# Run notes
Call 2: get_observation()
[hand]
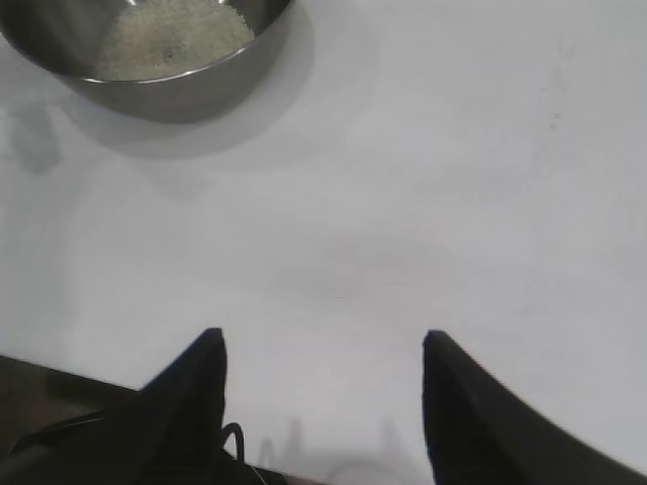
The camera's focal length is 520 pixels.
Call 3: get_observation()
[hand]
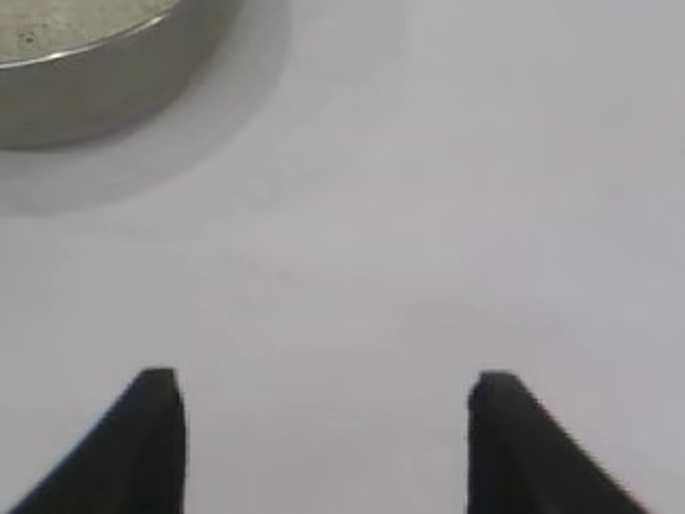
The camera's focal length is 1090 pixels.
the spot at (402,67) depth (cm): 43.5
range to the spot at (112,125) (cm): 40.0
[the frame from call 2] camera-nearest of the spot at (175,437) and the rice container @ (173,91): spot at (175,437)
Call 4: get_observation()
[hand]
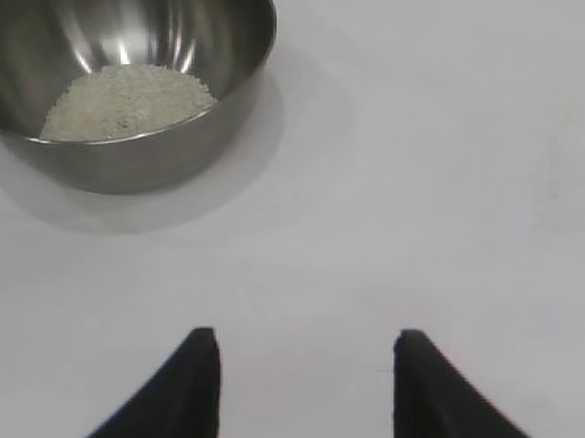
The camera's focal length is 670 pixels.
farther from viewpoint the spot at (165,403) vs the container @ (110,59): container @ (110,59)
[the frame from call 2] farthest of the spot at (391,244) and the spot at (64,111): spot at (64,111)
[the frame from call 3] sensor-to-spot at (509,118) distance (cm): 41.8
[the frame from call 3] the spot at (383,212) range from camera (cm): 39.2
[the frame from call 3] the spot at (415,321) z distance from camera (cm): 36.5
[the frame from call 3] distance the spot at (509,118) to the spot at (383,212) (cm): 6.7
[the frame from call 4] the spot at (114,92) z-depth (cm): 45.9
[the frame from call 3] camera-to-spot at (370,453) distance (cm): 33.8
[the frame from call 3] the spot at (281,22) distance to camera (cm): 45.1
